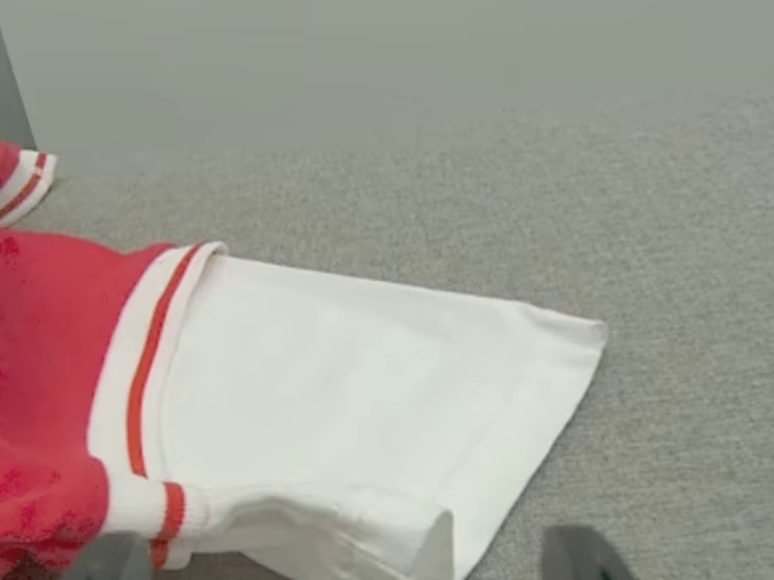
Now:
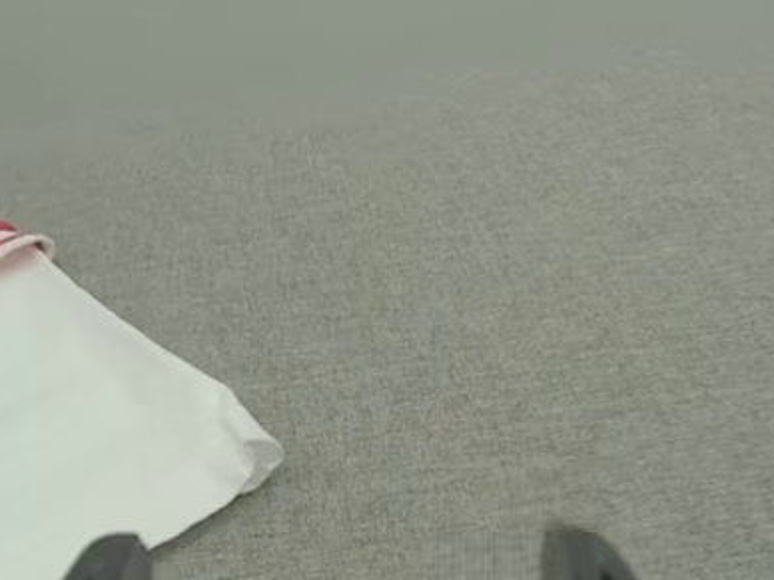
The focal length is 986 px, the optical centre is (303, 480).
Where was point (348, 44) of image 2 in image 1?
[464, 67]
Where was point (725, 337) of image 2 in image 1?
out of view
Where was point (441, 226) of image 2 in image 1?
[599, 250]
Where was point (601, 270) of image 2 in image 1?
[768, 296]
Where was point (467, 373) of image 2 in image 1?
[639, 398]
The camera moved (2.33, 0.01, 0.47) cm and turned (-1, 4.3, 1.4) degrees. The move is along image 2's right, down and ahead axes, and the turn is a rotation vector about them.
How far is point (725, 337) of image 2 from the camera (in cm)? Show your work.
Match in image 1: out of view, so can't triangulate
Estimated depth ≈ 24.6 cm
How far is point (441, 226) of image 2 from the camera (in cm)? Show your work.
Match in image 1: (599, 250)
Lens distortion: small
Corrected for the turn = (599, 250) rotated by (1, -4.3, -1.4) degrees = (515, 230)
Shift in x = 515 - 441 = 74 px
Pixels from centre = 515 - 303 = 212 px
Depth = (focal length · move right - pixels from centre · move ahead) / shift = (986 · 2.33 - 212 · 0.47) / 74 = (2297.38 - 99.64) / 74 = 2197.74 / 74 = 29.7 cm
